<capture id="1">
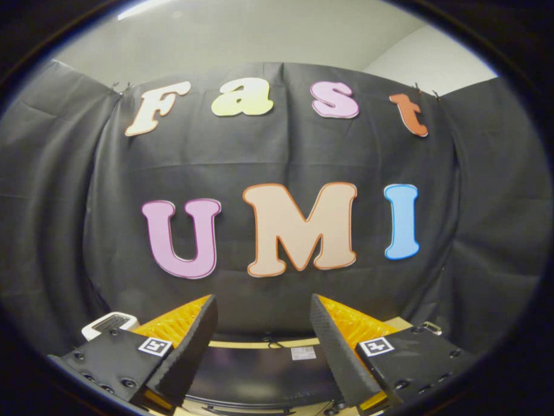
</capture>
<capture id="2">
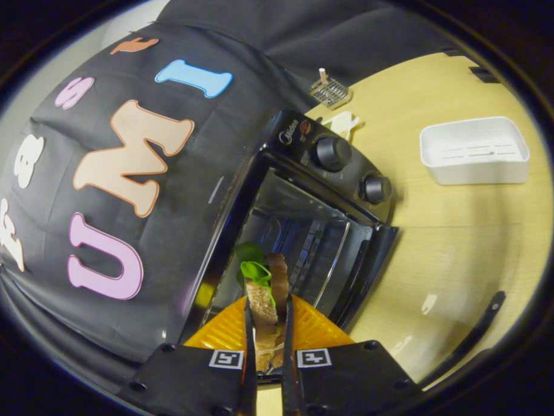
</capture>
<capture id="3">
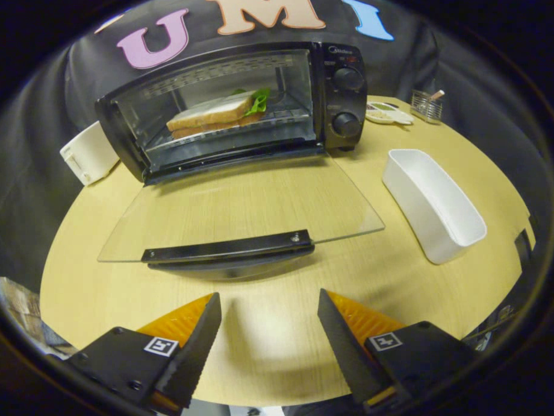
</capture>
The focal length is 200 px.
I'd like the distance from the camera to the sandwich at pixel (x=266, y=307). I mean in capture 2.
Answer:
approx. 11.3 centimeters
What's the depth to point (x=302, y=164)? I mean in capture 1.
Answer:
approx. 60.6 centimeters
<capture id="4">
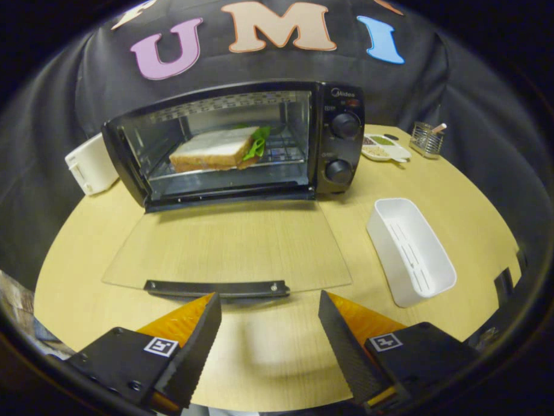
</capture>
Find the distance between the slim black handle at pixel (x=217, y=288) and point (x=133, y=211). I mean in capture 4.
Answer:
approx. 27.8 centimeters
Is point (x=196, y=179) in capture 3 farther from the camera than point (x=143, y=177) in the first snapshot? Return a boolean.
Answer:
false
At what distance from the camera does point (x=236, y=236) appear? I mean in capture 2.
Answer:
approx. 13.4 centimeters
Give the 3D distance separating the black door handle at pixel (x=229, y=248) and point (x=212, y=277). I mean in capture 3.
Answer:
approx. 4.5 centimeters
